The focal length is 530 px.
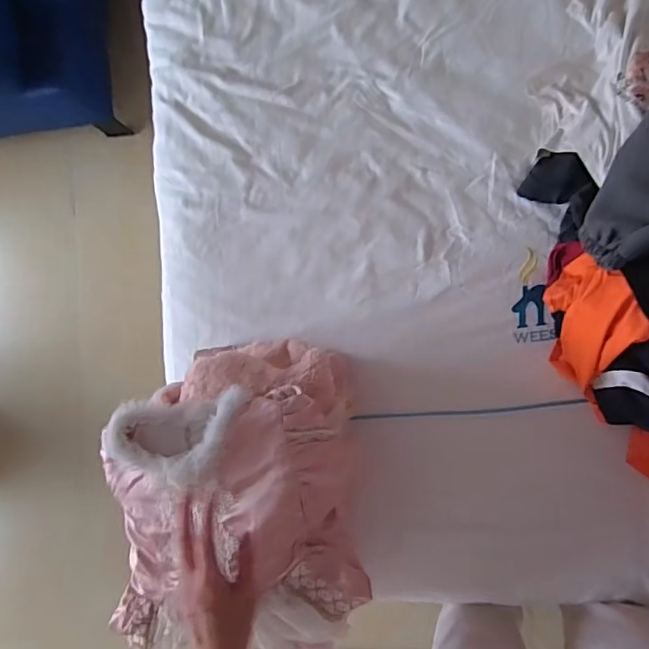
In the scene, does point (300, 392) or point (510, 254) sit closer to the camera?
point (300, 392)

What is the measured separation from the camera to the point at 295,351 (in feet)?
2.527

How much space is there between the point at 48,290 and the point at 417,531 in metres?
1.329

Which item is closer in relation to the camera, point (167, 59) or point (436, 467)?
point (436, 467)

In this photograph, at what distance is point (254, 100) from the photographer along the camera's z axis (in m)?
0.920

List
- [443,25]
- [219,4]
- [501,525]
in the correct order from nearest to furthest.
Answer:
[501,525], [443,25], [219,4]

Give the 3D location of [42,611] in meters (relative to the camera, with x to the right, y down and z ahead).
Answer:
(-0.808, 0.842, 1.631)

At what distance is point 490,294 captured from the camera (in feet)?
2.609

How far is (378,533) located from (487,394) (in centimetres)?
27.7

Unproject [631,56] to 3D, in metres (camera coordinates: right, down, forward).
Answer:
(0.434, -0.375, 0.719)

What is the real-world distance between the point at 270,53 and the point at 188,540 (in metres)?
0.773

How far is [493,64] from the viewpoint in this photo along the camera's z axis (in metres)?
0.815

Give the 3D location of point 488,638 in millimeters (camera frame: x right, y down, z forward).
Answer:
(236, 447, 716)

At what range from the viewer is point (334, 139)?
2.945 ft

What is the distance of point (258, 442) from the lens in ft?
2.098

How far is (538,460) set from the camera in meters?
0.708

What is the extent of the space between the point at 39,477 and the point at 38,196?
0.819m

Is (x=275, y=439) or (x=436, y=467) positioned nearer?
(x=275, y=439)

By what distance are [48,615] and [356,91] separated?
1.671m

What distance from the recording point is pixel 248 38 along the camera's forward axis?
3.085ft

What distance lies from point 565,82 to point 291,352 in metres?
0.577

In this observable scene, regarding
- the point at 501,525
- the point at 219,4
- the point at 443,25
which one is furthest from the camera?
the point at 219,4

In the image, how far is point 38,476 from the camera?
1677mm
